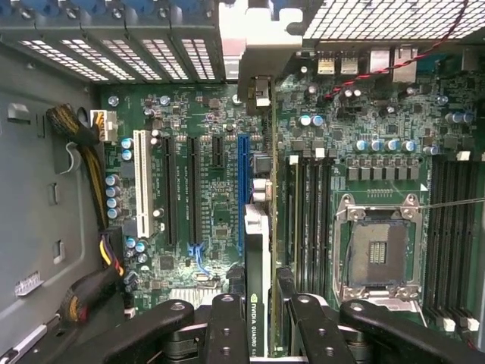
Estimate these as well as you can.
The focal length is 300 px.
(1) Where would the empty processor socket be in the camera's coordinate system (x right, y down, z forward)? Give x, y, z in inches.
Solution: 4.6, 2.2, 10.2
